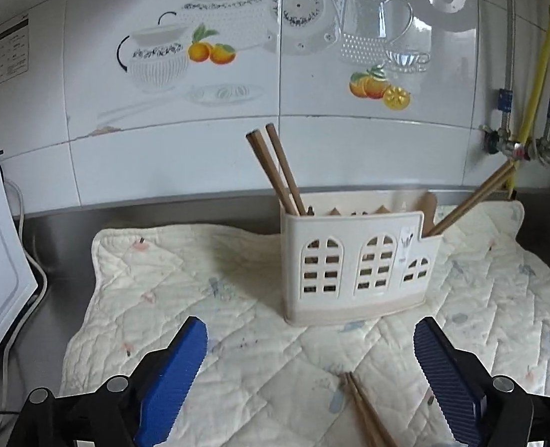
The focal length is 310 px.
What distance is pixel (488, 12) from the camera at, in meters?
Roughly 0.345 m from the viewpoint.

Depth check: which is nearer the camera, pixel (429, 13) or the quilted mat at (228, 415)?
The quilted mat at (228, 415) is nearer the lens.

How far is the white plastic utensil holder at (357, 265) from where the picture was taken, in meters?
It's 0.322 m away.

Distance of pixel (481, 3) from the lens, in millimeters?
Maybe 338 mm.

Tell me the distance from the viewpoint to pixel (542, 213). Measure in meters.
Estimated at 0.501 m.

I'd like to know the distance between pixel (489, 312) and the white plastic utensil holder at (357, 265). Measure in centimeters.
Close to 22.0 cm.

